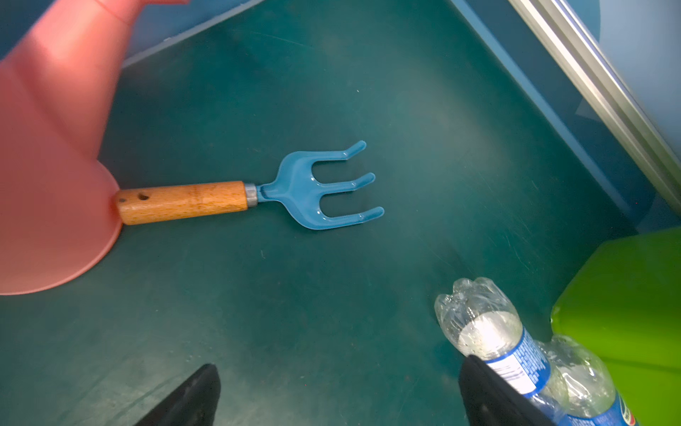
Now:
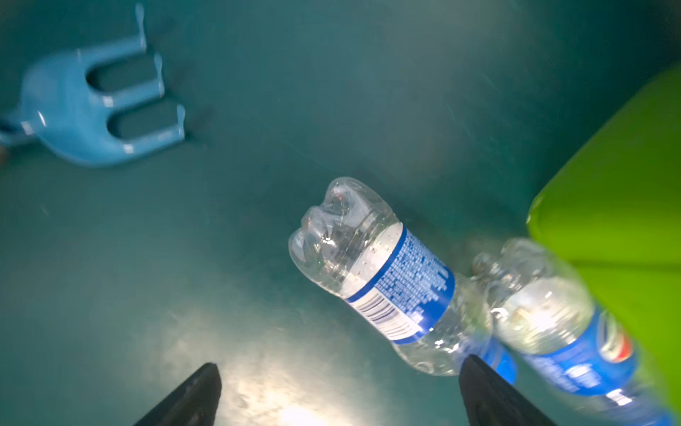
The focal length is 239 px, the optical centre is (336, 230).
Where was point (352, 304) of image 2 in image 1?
[494, 362]
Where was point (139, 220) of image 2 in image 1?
[323, 274]
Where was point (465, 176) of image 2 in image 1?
[516, 284]
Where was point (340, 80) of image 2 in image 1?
[450, 206]
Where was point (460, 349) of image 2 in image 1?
[551, 407]
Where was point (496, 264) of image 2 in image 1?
[550, 349]
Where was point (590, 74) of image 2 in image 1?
[572, 234]
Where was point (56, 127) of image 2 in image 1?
[290, 197]
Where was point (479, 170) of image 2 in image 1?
[523, 282]
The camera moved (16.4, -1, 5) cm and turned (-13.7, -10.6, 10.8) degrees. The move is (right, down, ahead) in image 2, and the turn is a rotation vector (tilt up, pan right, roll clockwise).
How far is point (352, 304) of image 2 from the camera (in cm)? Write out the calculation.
Match in image 1: (494, 362)
Lens distortion: small, but non-square pixels can throw off triangulation
Depth ≈ 12.4 cm
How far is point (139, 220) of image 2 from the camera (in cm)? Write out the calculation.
Match in image 1: (323, 274)
Lens distortion: small
Without the rotation = (323, 274) rotated by (13.7, 10.6, -10.8) degrees = (370, 214)
Parallax in x = 370 - 139 = 231 px
Pixels from centre = 370 - 336 = 34 px
Depth = (focal length · move right - pixels from centre · move ahead) / parallax = (239 · 16.4 - 34 · 5) / 231 = (3919.6 - 170) / 231 = 3749.6 / 231 = 16.2 cm
